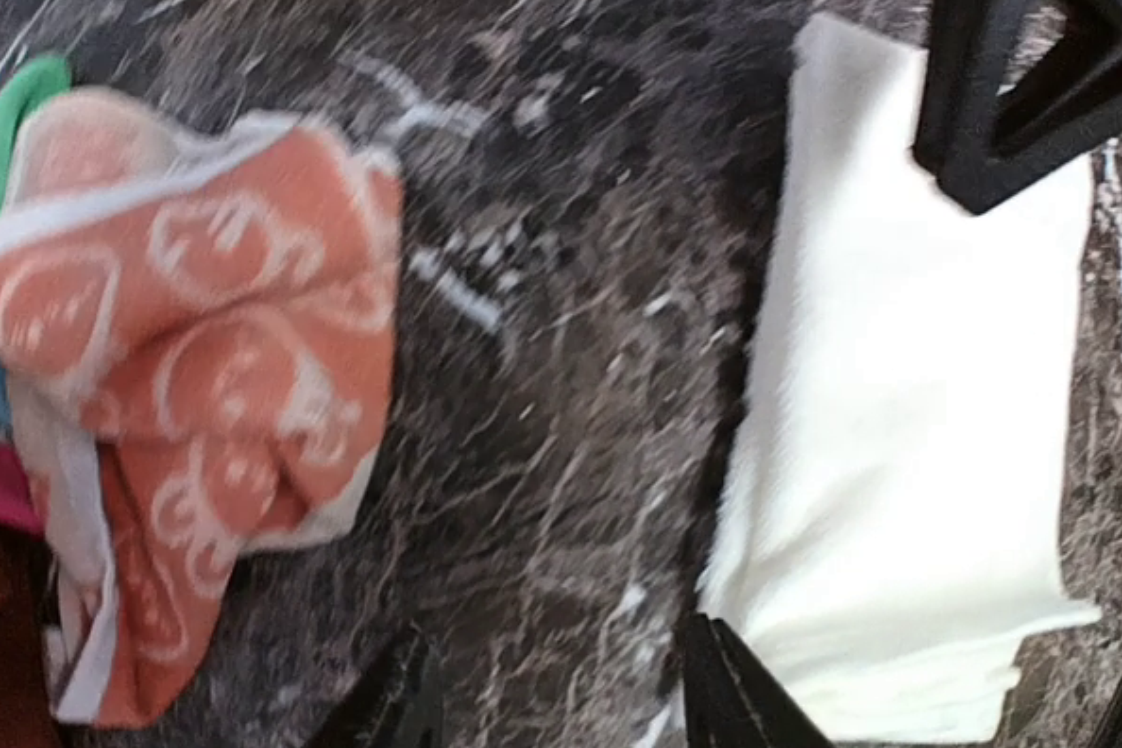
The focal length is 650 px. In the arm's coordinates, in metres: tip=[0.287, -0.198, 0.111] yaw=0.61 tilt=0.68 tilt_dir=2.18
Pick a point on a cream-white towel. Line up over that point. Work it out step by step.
Cream-white towel: at (886, 563)
Where the gripper would land: (563, 569)
Offset right in the image ≈ 0.095 m
Offset up in the image ≈ -0.003 m
Image right, in the arm's axes = (cos(yaw), sin(yaw)) = (cos(0.61), sin(0.61)) = (0.820, 0.573)
Image up, in the arm's axes = (-sin(yaw), cos(yaw)) = (-0.573, 0.820)
Move = offset right · image right + offset up · image up = 0.095 · (0.820, 0.573) + (-0.003) · (-0.573, 0.820) = (0.080, 0.052) m
Goal = tip + move = (0.287, -0.198) + (0.080, 0.052) = (0.367, -0.146) m
Length of the move = √(0.080² + 0.052²) = 0.095 m
Already lined up (within 0.02 m)? 0.095 ≥ 0.02, so no
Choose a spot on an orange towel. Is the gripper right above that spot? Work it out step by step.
Orange towel: at (180, 293)
Where the gripper would land: (563, 569)
Offset right in the image ≈ -0.098 m
Offset up in the image ≈ 0.073 m
Image right, in the arm's axes = (cos(yaw), sin(yaw)) = (cos(0.61), sin(0.61)) = (0.820, 0.573)
Image up, in the arm's axes = (-sin(yaw), cos(yaw)) = (-0.573, 0.820)
Move = offset right · image right + offset up · image up = -0.098 · (0.820, 0.573) + 0.073 · (-0.573, 0.820) = (-0.122, 0.004) m
Goal = tip + move = (0.287, -0.198) + (-0.122, 0.004) = (0.165, -0.194) m
Length of the move = √((-0.122)² + 0.004²) = 0.122 m
Lined up (within 0.02 m)? 0.122 ≥ 0.02, so no
